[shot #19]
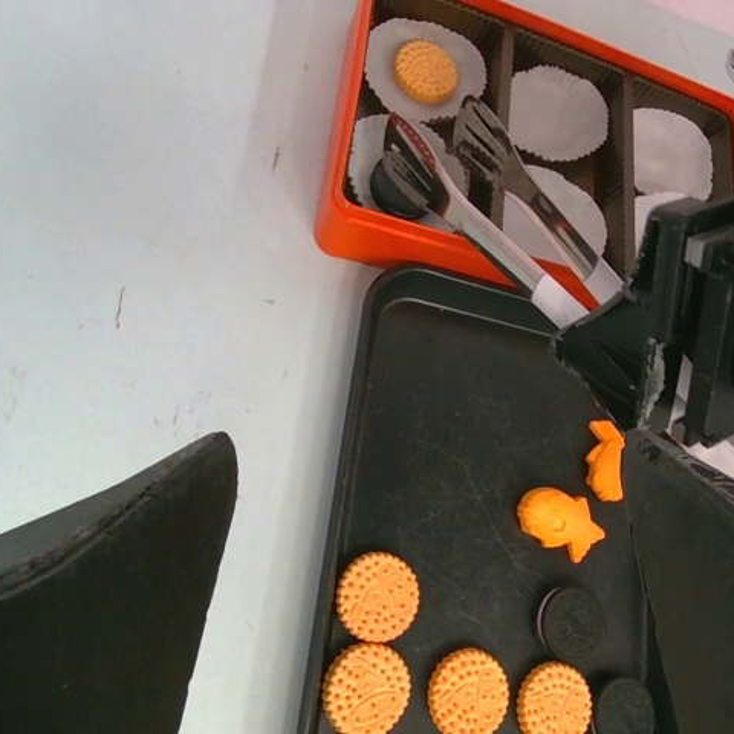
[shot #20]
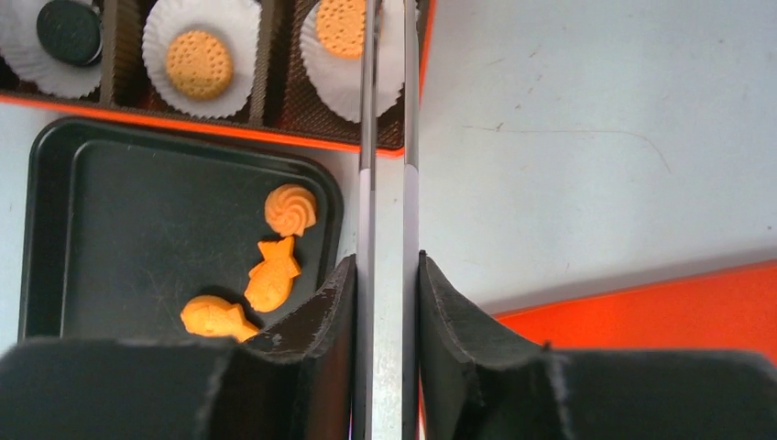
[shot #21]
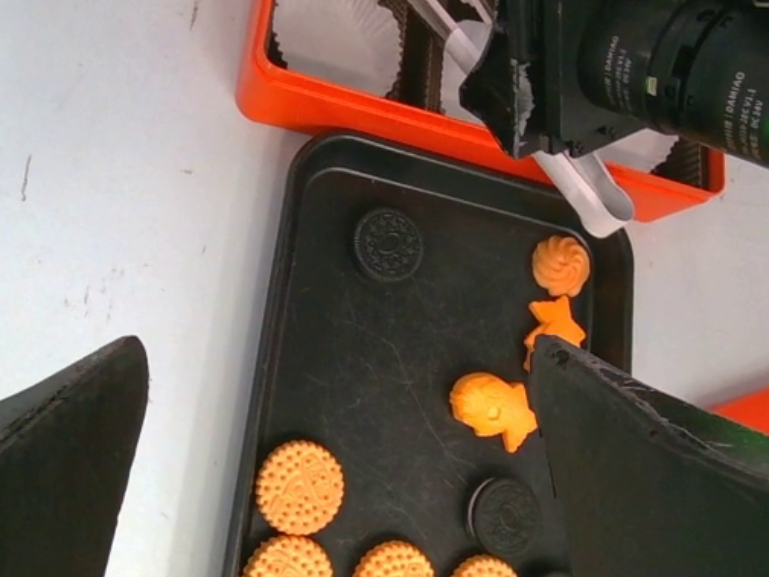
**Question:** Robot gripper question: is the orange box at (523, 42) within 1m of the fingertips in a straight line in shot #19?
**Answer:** yep

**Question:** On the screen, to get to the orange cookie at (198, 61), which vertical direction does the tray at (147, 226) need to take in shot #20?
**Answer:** up

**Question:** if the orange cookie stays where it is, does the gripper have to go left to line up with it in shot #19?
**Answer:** nope

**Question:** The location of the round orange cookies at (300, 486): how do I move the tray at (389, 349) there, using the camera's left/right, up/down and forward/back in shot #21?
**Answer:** left by 0.050m, down by 0.068m, back by 0.044m

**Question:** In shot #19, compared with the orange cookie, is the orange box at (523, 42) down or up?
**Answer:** up

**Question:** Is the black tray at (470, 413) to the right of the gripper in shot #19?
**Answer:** yep

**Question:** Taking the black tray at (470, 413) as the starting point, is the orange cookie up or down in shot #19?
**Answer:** down

